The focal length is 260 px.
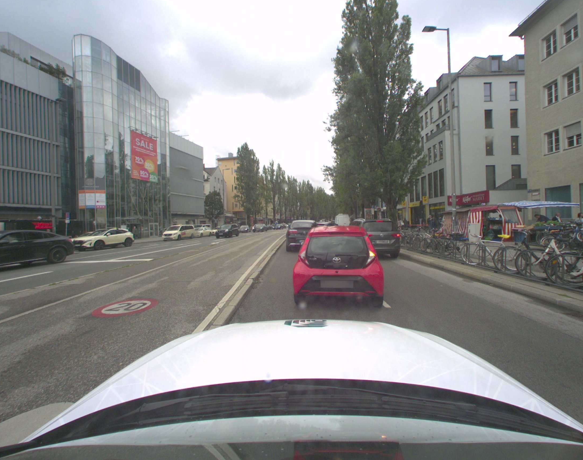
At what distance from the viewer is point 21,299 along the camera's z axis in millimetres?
5530

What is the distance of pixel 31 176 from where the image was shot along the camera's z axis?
31094 millimetres

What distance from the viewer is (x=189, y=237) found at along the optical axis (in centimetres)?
3461

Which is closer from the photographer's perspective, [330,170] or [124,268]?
[124,268]

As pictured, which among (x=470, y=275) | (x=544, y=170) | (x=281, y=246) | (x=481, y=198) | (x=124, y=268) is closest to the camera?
(x=470, y=275)

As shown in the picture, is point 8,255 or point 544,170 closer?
point 8,255

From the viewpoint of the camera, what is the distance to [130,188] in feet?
123

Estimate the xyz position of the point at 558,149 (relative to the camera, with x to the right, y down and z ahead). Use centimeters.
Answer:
(2317, -690, 2124)

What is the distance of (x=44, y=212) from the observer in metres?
33.0

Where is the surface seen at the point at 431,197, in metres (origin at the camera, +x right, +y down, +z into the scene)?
(19.89, -4.60, 35.60)

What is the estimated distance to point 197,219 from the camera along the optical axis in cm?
6456

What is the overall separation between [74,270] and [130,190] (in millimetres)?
31732

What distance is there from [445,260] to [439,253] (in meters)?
0.75

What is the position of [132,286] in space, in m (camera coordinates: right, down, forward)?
(-3.74, 1.31, 6.33)

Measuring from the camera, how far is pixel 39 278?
8542 mm

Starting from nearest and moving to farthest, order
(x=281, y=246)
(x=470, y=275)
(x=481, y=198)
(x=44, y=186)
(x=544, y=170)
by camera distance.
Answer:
1. (x=470, y=275)
2. (x=281, y=246)
3. (x=544, y=170)
4. (x=481, y=198)
5. (x=44, y=186)

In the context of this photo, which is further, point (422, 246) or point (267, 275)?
point (422, 246)

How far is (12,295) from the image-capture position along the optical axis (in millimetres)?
5979

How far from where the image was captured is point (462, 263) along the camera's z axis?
26.6 ft

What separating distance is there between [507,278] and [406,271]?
242 cm

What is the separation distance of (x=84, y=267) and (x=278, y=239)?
1268cm

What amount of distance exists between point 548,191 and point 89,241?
36.4 meters

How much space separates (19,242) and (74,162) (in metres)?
29.4
